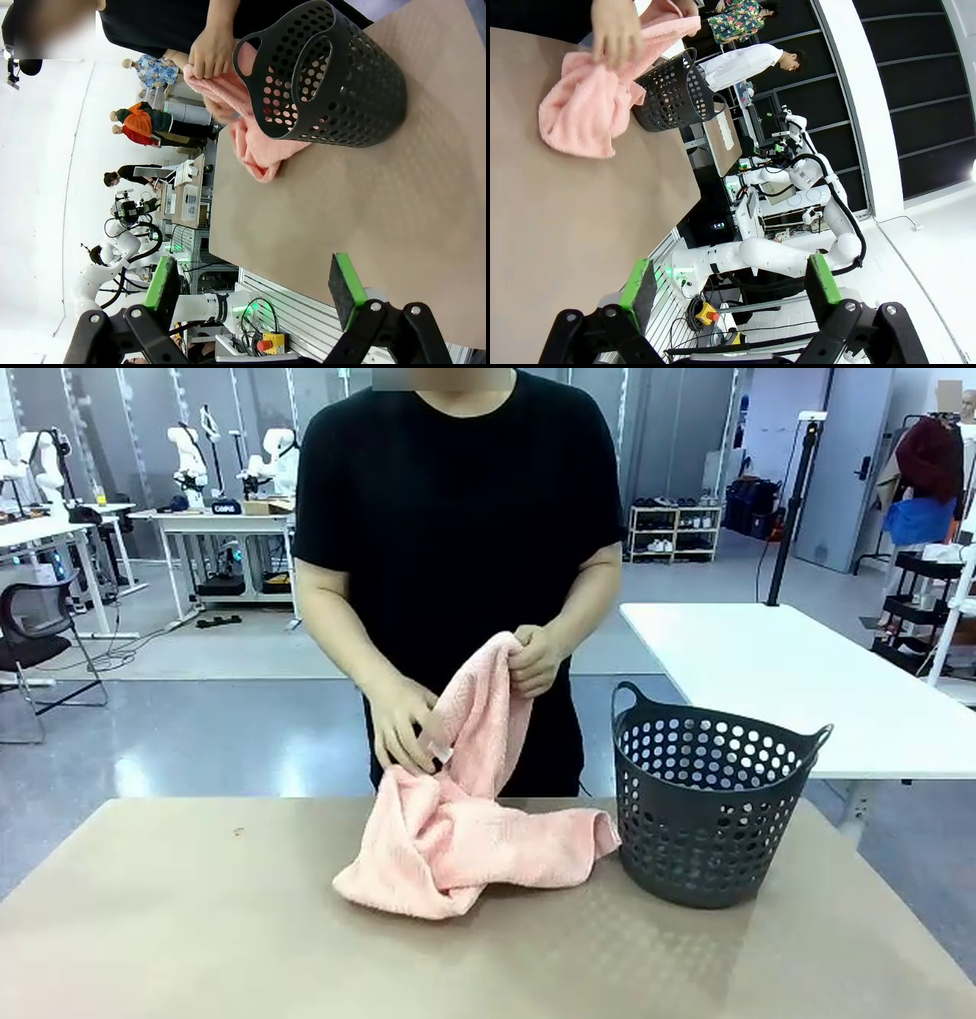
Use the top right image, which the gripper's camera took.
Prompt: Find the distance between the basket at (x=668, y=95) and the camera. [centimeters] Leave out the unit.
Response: 73.7

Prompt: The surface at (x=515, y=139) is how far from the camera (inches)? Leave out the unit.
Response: 14.3

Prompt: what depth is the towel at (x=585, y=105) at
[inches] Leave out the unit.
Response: 18.6

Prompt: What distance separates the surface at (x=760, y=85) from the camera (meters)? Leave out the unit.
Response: 4.192

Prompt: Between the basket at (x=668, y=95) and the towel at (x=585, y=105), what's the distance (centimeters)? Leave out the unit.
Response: 30.2

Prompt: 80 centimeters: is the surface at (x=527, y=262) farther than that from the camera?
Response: No.

